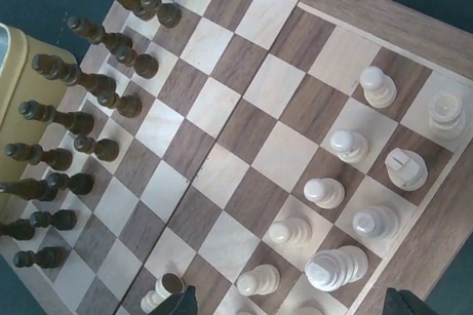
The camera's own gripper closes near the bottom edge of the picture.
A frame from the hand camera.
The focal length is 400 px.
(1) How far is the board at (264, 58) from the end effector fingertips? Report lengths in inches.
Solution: 7 inches.
